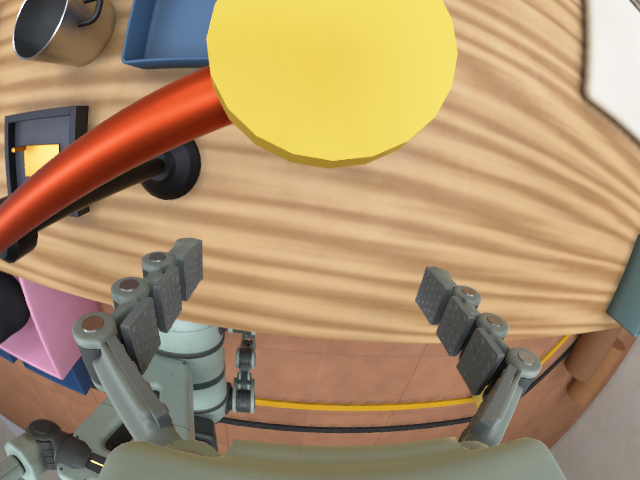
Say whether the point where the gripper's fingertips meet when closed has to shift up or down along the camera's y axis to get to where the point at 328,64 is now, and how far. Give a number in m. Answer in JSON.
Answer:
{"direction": "up", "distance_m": 0.061}

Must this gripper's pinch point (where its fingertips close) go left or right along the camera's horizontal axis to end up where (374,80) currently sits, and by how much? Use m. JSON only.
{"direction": "right", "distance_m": 0.016}

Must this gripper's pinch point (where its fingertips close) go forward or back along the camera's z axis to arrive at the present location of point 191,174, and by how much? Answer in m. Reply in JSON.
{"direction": "forward", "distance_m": 0.229}

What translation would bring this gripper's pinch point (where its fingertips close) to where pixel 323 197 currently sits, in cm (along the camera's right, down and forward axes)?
(0.7, -7.7, 26.6)

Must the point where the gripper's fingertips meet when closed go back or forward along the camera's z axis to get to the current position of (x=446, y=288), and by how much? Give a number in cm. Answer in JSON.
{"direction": "back", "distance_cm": 1.9}

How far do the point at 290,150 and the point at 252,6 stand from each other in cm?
4.1

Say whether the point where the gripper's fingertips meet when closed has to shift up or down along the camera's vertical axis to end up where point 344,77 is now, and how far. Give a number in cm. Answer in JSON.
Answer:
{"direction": "up", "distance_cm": 5.8}

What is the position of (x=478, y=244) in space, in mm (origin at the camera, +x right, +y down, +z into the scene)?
(273, 8, 456)

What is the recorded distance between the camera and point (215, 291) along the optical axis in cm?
46.2

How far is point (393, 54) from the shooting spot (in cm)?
6.5

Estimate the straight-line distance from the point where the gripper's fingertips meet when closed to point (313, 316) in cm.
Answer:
35.9

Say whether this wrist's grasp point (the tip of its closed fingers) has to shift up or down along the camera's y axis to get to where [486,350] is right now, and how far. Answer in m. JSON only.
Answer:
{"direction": "down", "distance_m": 0.024}

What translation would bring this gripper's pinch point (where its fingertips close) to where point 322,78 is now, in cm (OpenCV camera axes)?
(0.3, -5.8, -8.2)

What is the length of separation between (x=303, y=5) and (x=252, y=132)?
0.04m

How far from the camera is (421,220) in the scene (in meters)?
0.43

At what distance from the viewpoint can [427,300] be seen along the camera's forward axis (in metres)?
0.14

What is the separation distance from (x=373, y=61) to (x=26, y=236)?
21.4cm

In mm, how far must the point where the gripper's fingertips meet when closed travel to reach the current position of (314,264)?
305

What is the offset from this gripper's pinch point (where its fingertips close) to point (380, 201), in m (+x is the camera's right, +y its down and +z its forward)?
(0.091, -0.073, 0.272)

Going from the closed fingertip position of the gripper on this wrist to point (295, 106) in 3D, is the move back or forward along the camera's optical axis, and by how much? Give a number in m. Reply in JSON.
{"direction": "back", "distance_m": 0.080}
